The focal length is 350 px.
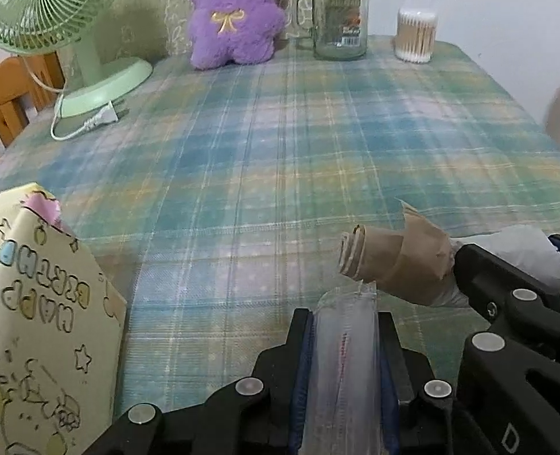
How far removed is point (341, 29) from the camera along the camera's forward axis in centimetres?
40.6

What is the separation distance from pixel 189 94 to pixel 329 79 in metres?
0.17

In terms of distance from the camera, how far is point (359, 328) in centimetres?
10.2

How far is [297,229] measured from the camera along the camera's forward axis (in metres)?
0.23

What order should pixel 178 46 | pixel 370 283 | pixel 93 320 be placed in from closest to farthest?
pixel 370 283 < pixel 93 320 < pixel 178 46

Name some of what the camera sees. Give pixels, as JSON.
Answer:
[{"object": "clear plastic bag", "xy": [341, 431]}]

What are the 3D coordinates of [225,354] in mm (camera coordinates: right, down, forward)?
(-30, 65, 175)

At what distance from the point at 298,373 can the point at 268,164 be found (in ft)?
0.71

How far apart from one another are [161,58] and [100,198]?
1.236 feet

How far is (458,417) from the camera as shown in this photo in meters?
0.06

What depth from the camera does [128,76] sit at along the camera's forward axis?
46.3 centimetres

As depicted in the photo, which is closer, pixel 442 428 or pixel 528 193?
pixel 442 428

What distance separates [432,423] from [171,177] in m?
0.27

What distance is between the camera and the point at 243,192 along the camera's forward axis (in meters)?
0.26

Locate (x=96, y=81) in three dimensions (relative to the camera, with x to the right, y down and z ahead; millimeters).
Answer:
(-292, -220, 458)

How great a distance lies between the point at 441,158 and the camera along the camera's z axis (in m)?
0.27

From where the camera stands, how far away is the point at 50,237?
13.0 cm

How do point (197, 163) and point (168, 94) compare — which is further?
point (168, 94)
